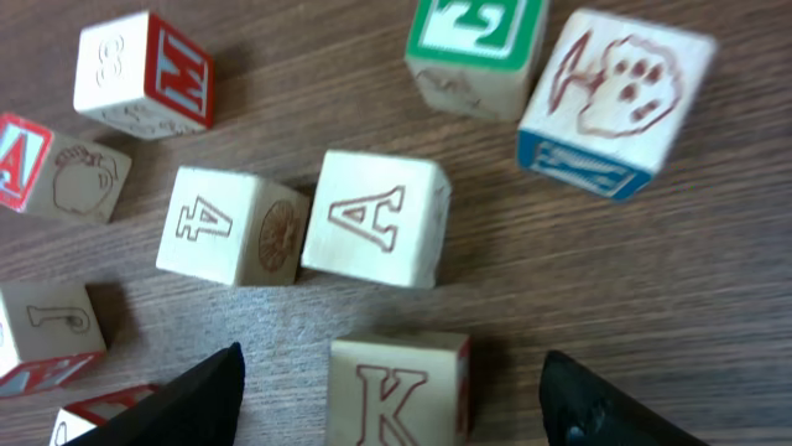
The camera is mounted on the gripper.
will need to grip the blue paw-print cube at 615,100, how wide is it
It measures about 3.0 cm.
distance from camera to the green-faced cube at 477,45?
Depth: 9.7 cm.
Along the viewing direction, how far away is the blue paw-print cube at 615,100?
I'd estimate 8.6 cm.
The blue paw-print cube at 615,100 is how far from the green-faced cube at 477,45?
I'd say 3.4 cm.
